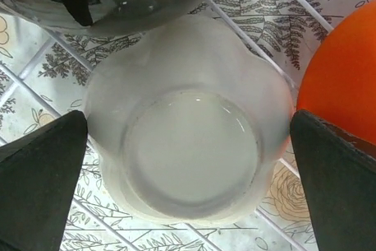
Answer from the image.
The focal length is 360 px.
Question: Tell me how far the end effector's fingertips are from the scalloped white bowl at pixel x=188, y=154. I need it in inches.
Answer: About 1.0 in.

